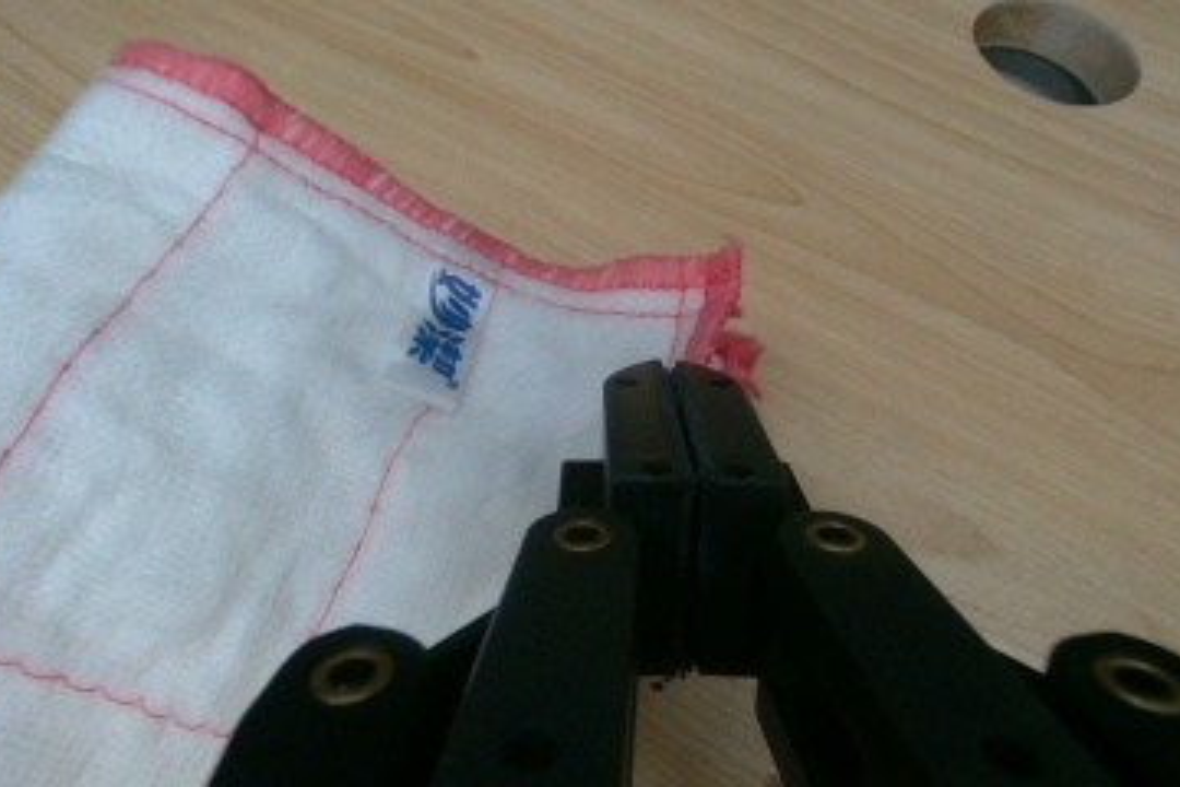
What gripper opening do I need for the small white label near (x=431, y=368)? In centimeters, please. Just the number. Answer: 1.6
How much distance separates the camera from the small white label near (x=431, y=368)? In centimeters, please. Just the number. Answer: 14.3
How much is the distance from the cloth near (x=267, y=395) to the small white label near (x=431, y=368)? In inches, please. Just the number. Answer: 1.2
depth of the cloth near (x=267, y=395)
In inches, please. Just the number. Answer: 5.1
